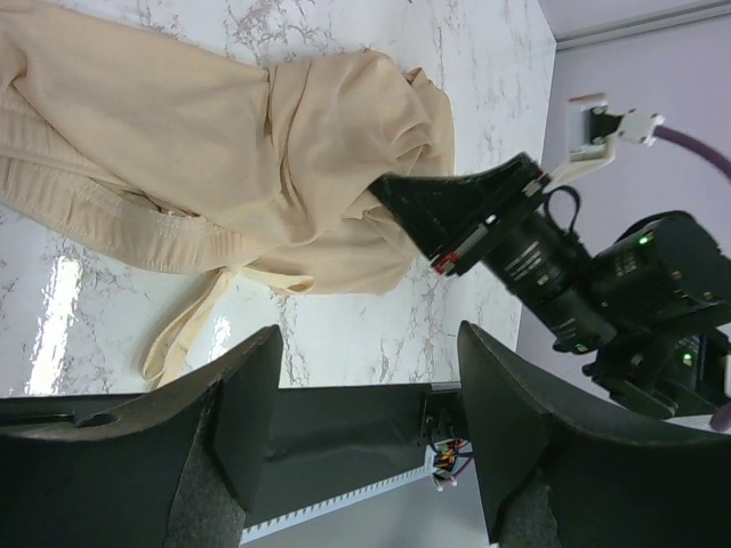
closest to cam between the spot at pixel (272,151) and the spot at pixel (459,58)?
The spot at pixel (272,151).
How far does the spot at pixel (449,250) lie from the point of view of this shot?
Roughly 0.324 meters.
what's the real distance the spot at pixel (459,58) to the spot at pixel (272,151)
Roughly 0.396 meters.
